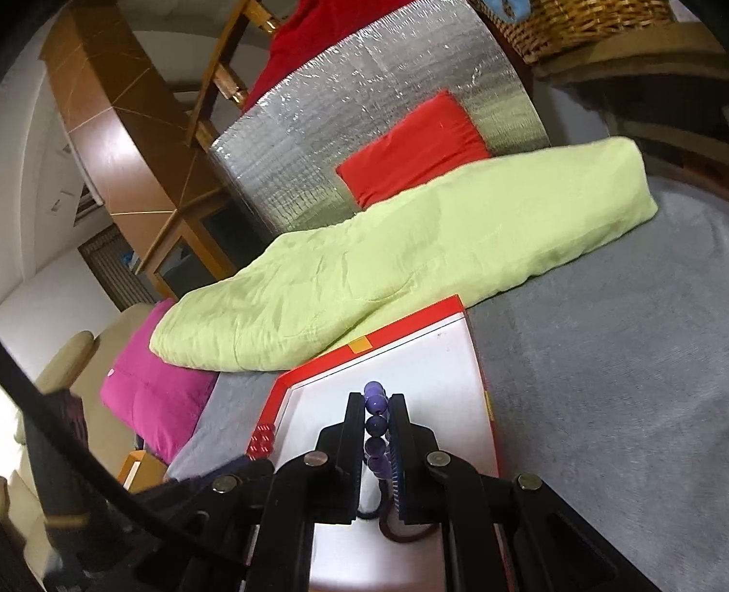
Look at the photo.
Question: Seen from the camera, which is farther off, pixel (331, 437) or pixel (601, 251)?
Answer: pixel (601, 251)

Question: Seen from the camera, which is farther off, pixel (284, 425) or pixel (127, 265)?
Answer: pixel (127, 265)

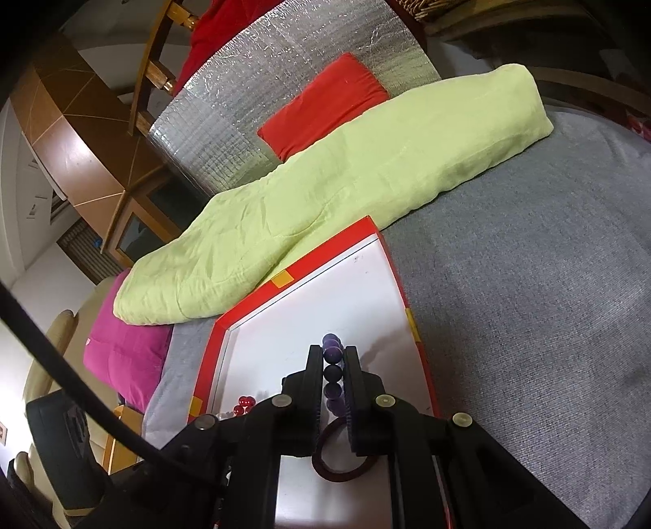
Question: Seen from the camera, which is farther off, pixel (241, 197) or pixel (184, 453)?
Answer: pixel (241, 197)

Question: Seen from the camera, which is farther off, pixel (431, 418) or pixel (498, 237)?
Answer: pixel (498, 237)

